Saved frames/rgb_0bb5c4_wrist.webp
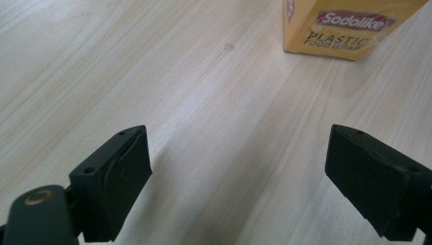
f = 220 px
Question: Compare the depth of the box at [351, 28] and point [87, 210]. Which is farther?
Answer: the box at [351, 28]

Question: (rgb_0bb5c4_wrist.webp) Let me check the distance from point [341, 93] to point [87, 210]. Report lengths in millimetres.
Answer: about 155 mm

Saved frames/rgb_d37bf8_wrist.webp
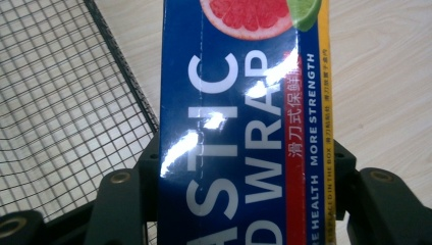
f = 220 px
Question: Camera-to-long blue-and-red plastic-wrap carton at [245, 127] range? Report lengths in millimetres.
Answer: about 69 mm

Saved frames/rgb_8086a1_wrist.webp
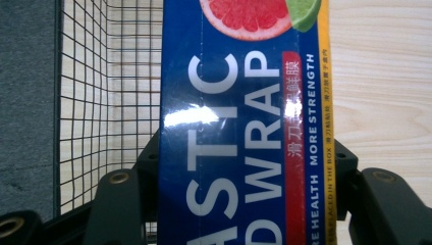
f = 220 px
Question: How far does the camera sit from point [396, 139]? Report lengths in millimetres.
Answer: about 230 mm

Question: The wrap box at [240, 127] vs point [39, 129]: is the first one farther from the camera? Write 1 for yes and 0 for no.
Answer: 0

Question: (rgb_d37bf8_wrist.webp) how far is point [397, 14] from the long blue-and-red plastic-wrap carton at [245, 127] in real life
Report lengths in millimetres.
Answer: about 357 mm

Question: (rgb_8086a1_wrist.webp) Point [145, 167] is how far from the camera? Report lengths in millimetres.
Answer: about 78 mm

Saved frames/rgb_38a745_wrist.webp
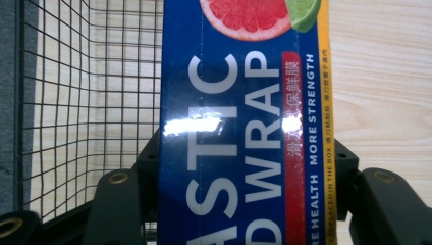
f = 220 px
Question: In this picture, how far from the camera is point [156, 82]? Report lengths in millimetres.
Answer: about 186 mm

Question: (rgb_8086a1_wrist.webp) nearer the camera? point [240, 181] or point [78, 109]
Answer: point [240, 181]

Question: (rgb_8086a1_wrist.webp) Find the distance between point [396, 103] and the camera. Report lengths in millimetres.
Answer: about 230 mm

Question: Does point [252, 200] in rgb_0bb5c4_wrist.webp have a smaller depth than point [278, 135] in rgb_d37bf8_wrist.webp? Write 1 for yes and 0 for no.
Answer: 0

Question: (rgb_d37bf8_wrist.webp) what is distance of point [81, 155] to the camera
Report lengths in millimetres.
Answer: about 240 mm

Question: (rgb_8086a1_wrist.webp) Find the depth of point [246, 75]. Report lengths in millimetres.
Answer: about 70 mm

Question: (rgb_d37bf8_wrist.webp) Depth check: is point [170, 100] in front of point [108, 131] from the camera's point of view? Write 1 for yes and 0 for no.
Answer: 1

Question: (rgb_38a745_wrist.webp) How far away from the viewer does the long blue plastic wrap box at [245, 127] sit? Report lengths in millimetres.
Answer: about 69 mm

